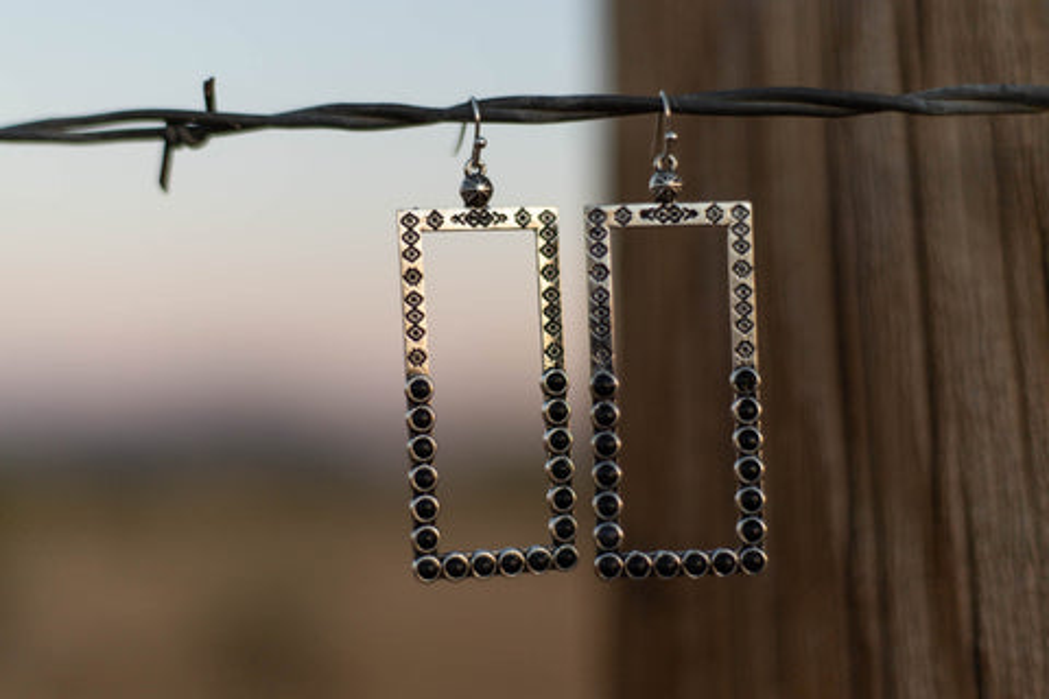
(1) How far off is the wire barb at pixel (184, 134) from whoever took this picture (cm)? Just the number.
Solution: 28.8
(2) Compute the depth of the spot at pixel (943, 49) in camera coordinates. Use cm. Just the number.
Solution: 31.2
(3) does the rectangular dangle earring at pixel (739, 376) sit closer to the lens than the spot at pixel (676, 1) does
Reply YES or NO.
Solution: YES
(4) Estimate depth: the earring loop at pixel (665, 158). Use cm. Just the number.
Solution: 30.2
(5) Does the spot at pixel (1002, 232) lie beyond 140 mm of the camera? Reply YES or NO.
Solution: YES
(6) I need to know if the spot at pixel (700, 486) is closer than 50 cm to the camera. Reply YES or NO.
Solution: YES
